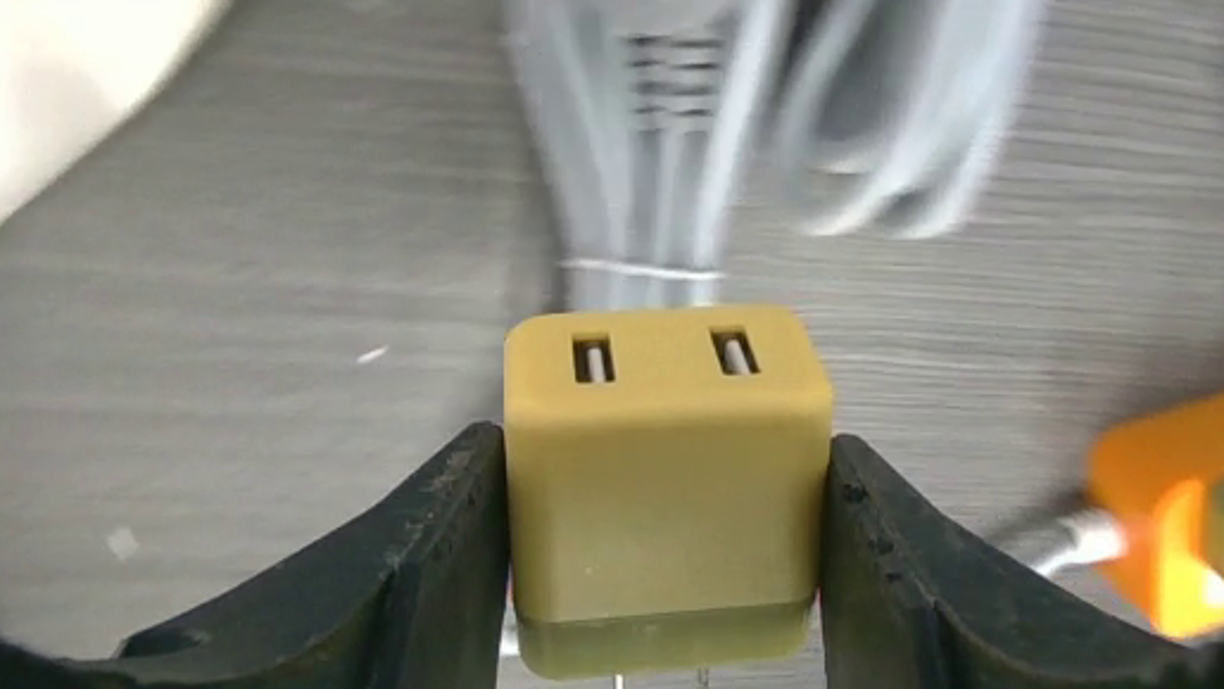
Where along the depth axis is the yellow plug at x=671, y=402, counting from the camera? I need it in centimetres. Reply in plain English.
The yellow plug at x=671, y=402 has a depth from the camera of 12.0 centimetres.
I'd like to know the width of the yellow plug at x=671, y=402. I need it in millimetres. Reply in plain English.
Width-wise, the yellow plug at x=671, y=402 comes in at 38 millimetres.
